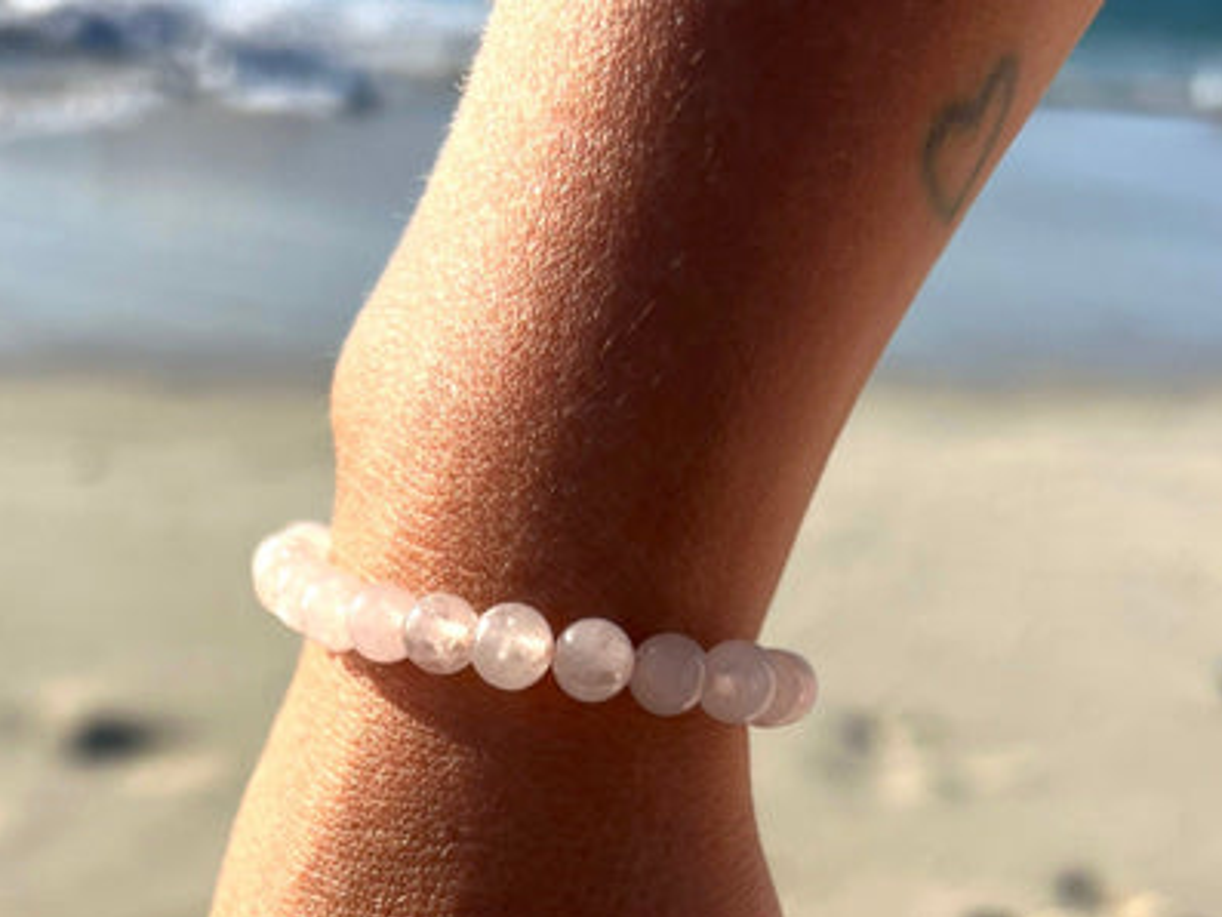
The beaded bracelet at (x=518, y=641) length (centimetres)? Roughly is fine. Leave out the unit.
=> 7
